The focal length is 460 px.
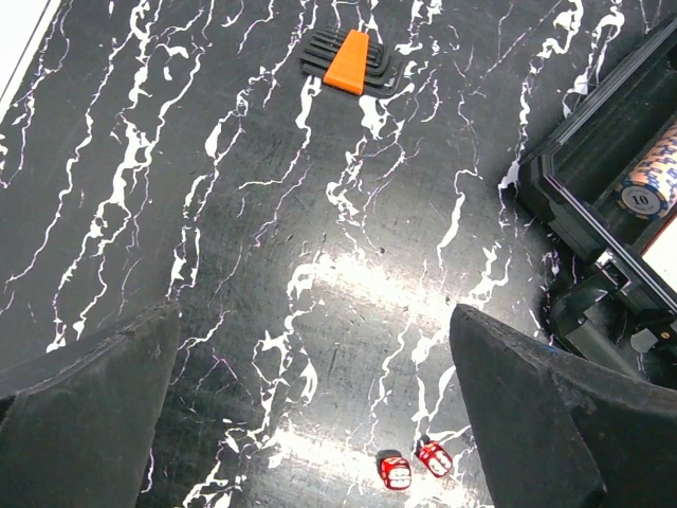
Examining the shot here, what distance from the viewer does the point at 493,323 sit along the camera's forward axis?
12.2cm

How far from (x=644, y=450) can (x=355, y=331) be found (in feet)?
0.940

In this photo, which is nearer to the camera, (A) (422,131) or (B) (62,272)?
(B) (62,272)

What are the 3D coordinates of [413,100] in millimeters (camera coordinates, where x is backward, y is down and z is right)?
(-378, -126, 61)

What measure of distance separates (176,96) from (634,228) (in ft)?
1.245

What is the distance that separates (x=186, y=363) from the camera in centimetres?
32.3

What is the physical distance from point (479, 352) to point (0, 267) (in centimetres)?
33.6

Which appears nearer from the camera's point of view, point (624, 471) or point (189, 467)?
point (624, 471)

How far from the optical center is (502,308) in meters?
0.366

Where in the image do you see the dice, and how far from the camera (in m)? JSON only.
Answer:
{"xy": [395, 472], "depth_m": 0.320}

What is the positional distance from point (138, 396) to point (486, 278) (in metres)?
0.304

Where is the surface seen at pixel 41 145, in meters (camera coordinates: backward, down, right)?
(-0.327, -0.080, -0.220)

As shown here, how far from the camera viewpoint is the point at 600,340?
352 mm

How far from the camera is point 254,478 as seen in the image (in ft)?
1.049

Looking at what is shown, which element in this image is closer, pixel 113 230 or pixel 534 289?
pixel 113 230

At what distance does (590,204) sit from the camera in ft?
1.124

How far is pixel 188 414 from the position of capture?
0.319 meters

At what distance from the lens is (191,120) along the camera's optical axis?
34.7 centimetres
